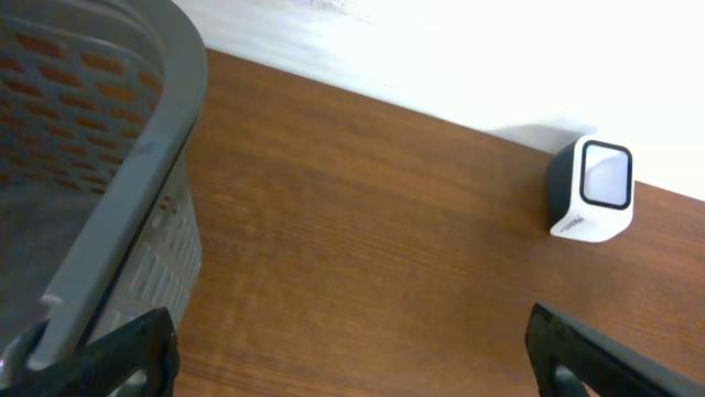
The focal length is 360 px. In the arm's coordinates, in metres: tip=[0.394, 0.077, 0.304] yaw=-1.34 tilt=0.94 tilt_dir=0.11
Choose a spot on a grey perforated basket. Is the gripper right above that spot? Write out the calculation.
Grey perforated basket: at (104, 56)
Going straight down, the gripper lands at: (300, 369)
Offset right in the image ≈ -0.143 m
Offset up in the image ≈ 0.163 m
Image right, in the arm's axes = (cos(yaw), sin(yaw)) = (cos(-1.34), sin(-1.34)) = (0.229, -0.973)
Image up, in the arm's axes = (-sin(yaw), cos(yaw)) = (0.973, 0.229)
Move = offset right × image right + offset up × image up = -0.143 × (0.229, -0.973) + 0.163 × (0.973, 0.229) = (0.126, 0.176) m
Target = tip + move = (0.394, 0.077) + (0.126, 0.176) = (0.520, 0.253) m
Length of the move = √(0.126² + 0.176²) = 0.216 m
Lined up (within 0.02 m)? 0.216 ≥ 0.02, so no
